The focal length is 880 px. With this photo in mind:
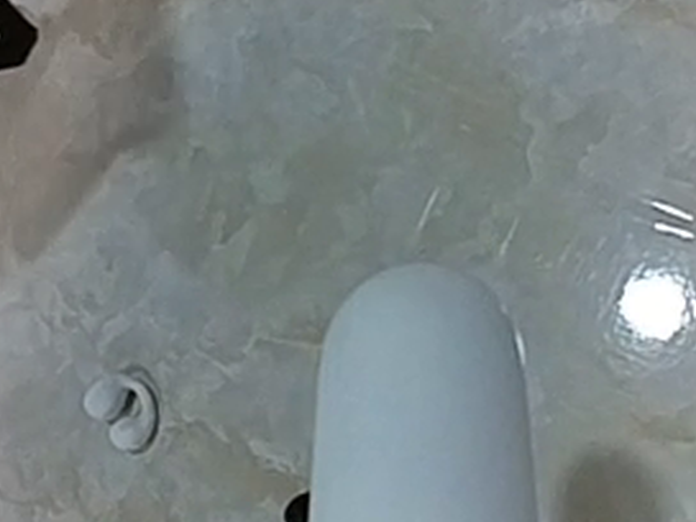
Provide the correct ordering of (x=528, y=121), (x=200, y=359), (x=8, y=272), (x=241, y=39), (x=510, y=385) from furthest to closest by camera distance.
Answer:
1. (x=8, y=272)
2. (x=241, y=39)
3. (x=200, y=359)
4. (x=528, y=121)
5. (x=510, y=385)

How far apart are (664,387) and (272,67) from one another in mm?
176

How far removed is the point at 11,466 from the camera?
1.064ft

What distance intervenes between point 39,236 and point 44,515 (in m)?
0.111

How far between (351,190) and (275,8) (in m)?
0.081

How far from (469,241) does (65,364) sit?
0.162 metres

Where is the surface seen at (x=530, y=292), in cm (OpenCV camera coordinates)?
(5.5, 1.0, 26.1)

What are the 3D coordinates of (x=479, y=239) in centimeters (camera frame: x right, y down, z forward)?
(4.1, -0.7, 27.0)

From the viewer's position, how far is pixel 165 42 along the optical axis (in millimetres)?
337

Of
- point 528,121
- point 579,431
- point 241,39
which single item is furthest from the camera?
point 241,39

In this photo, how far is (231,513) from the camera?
284 mm

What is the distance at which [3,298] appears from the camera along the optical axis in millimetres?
343

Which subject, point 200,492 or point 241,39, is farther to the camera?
point 241,39

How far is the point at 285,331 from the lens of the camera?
290 millimetres

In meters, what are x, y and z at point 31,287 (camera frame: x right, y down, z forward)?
(-0.127, 0.013, 0.337)

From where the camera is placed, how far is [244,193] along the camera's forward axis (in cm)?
30.7

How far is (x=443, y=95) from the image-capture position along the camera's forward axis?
0.284 m

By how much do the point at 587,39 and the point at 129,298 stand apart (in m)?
0.186

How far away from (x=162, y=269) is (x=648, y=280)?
0.169m

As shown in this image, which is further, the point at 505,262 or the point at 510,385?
the point at 505,262

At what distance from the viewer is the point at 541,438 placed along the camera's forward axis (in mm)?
251

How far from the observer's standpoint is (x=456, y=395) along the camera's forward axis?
0.088 m

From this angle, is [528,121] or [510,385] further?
[528,121]
